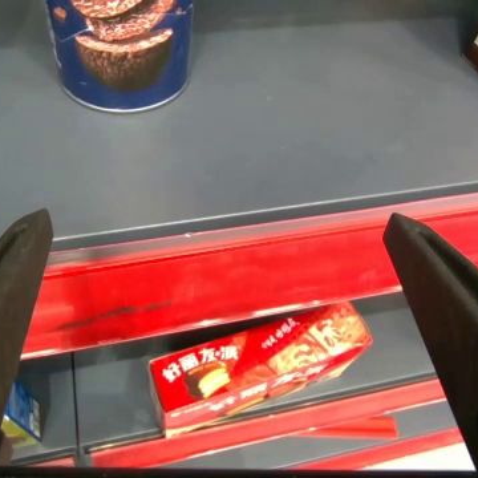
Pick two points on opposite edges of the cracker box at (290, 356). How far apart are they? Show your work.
Actual span ~ 23.0 cm
Opposite edges: (156, 399), (368, 332)
Span in pixels = sqrt((368 - 156)**2 + (399 - 332)**2) = 222 px
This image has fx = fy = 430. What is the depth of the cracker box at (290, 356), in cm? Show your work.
Depth = focal length * actual span / span in pixels = 430 * 23.0 / 222 = 44.5 cm
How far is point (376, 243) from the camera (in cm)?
18.6
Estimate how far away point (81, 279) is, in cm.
16.8
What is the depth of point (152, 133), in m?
0.201
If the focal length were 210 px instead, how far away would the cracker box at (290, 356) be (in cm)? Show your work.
Depth = focal length * actual span / span in pixels = 210 * 23.0 / 222 = 21.8 cm
